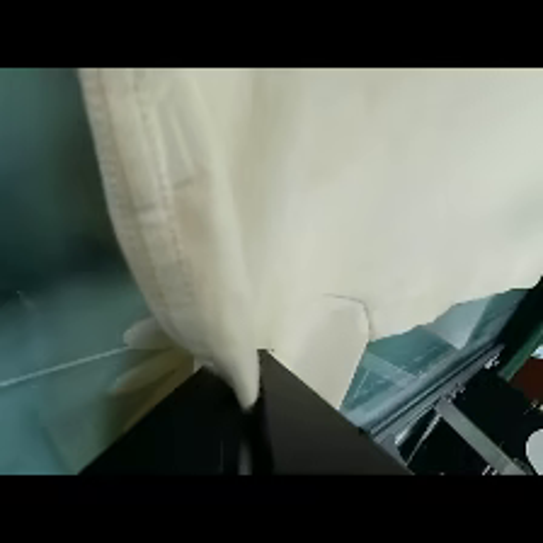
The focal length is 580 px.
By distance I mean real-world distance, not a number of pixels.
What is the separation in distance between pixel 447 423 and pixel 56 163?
0.63 m

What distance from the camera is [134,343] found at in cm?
18.1

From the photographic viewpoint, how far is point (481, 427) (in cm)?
64.6

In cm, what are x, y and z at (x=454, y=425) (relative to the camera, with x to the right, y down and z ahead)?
(22.0, 15.8, 63.5)

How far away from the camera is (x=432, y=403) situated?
0.65 metres

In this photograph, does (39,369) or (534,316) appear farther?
(534,316)

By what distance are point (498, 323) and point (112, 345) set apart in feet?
1.98

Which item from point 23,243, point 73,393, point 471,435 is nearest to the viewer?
point 23,243

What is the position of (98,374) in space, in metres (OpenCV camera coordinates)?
(-0.047, 0.029, 0.178)

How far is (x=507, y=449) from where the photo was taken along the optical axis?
616 millimetres

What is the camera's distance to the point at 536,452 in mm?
606

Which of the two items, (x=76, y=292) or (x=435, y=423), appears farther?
(x=435, y=423)

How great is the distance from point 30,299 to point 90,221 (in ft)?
0.08

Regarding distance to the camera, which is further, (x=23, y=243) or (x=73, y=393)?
(x=73, y=393)

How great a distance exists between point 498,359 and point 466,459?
18.7 cm

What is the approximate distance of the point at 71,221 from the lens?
0.457 ft

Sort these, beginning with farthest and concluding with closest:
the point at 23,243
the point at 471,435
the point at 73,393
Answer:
the point at 471,435
the point at 73,393
the point at 23,243

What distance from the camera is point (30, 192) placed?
127 mm

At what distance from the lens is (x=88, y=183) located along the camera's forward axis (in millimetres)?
137

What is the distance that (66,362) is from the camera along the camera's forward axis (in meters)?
0.17

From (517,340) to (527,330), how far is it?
0.76 inches

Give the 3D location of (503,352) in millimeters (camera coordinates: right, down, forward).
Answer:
(351, 101, 817)

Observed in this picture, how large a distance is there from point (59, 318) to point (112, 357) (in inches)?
1.13
